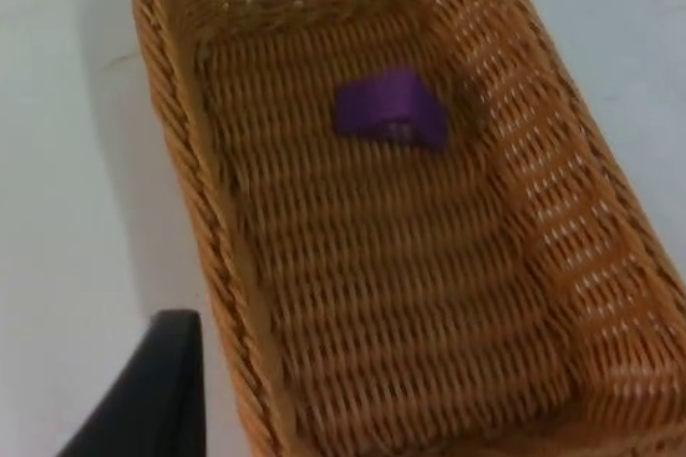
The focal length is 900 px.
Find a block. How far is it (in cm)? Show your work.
Pixel: (387, 108)
Opposite edges: (335, 95), (449, 113)
Size in the image = sqrt((449 - 335)**2 + (113 - 95)**2) = 115 px
Actual size ~ 6.3 cm
Depth = focal length * actual size / size in the image = 900 * 6.3 / 115 = 49.3 cm
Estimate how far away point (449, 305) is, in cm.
43.6
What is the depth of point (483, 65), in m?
0.488
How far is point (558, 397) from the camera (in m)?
0.419
